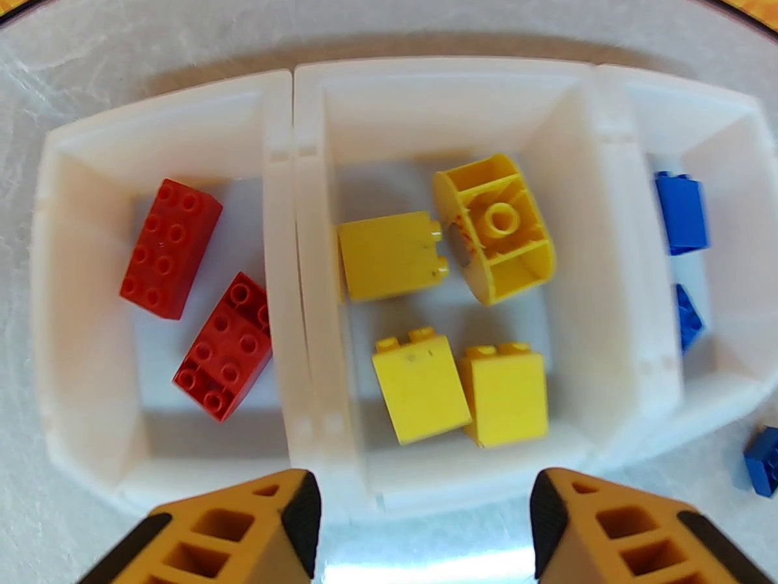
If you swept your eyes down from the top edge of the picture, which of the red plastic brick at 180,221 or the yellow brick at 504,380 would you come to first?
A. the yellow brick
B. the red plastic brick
B.
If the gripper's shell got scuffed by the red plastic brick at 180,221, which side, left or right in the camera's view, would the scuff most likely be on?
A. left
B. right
A.
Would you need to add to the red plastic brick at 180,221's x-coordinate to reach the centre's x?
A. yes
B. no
A.
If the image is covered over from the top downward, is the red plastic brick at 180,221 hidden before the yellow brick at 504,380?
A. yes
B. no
A.
